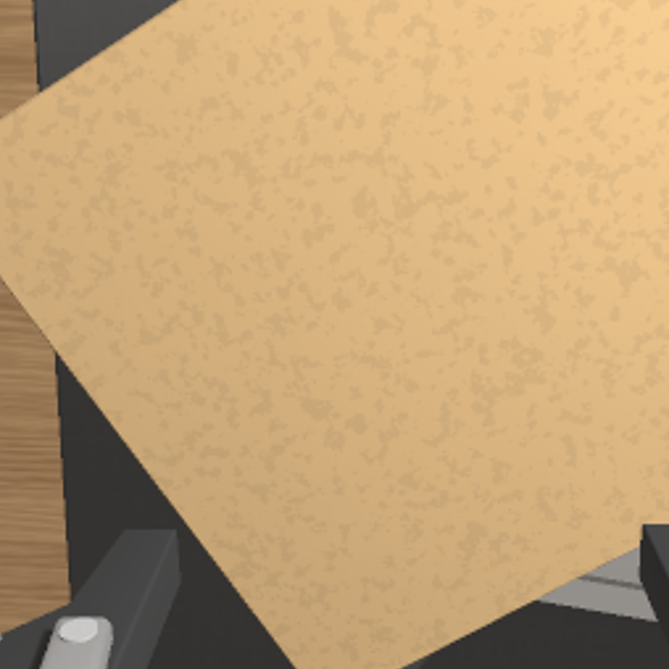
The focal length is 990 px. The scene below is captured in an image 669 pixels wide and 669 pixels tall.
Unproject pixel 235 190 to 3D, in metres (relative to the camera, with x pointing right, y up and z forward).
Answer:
(-0.028, 0.041, 0.282)

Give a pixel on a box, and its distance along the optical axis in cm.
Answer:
[451, 233], 28.2 cm

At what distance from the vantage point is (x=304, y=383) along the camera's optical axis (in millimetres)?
301

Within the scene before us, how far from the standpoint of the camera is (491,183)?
276 mm

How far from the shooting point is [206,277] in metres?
0.292

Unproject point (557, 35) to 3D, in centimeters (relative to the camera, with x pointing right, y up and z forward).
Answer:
(6.1, 8.1, 26.0)

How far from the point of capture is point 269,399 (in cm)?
30.3

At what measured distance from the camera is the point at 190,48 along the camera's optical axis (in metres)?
0.269

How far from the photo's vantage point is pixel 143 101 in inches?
10.83

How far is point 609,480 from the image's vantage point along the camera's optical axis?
0.305 meters

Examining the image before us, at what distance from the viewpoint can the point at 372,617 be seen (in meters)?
0.328
